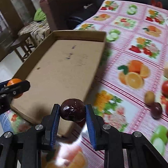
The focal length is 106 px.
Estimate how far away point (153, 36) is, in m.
0.268
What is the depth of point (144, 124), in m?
0.146
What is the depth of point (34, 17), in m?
2.181
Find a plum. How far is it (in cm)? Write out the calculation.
Location: (72, 111)
Endpoints: (59, 110), (85, 110)
Span in the image = 85 − 59 = 26 px
True span ≈ 2.8 cm
Depth = focal length × true span / span in the image = 106 × 2.8 / 26 = 11.4 cm
